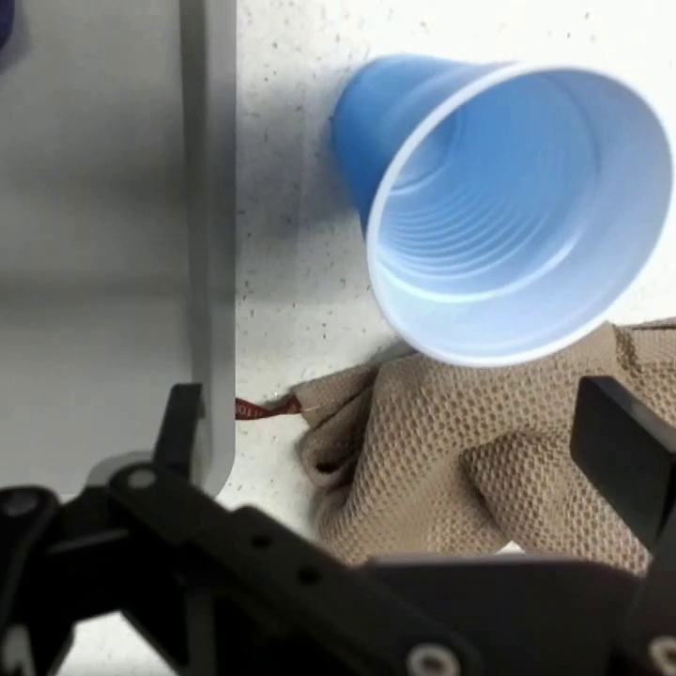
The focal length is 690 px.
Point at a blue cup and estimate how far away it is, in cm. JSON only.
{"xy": [503, 156], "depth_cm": 26.5}
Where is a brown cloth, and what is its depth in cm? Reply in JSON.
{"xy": [440, 468], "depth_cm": 35.9}
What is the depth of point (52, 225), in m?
0.296
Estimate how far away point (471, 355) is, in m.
0.216
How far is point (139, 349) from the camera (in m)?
0.332
